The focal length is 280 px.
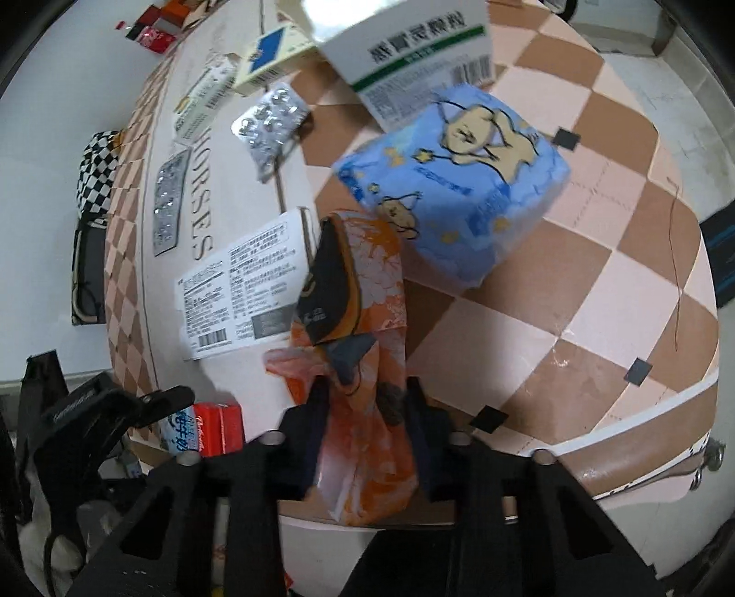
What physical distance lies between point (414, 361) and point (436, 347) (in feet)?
0.039

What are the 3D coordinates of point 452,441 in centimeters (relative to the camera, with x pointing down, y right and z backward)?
(3.8, 2.5, -7.3)

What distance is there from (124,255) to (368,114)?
32.8cm

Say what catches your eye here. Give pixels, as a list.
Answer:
- blue tissue pack [459,183]
- orange plastic snack bag [363,381]
- white-green medicine box [413,59]
- checkered bag [94,174]

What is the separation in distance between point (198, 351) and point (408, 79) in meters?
0.206

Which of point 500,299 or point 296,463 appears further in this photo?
point 500,299

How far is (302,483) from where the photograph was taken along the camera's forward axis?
0.062 meters

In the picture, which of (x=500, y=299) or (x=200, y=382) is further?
(x=200, y=382)

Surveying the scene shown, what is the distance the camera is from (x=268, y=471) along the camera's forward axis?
62 mm

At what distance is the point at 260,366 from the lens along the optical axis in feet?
0.497

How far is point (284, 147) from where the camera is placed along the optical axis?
153 mm

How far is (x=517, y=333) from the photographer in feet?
0.355

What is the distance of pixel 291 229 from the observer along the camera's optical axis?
0.137 meters

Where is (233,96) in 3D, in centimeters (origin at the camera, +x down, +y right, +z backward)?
(-19.0, -11.7, -17.6)

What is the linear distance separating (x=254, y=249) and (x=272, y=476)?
12.1 cm

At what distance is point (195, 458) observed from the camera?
0.198ft

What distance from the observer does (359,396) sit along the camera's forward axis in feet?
0.319

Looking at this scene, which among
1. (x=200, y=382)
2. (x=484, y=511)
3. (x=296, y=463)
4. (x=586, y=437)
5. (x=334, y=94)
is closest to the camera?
(x=484, y=511)
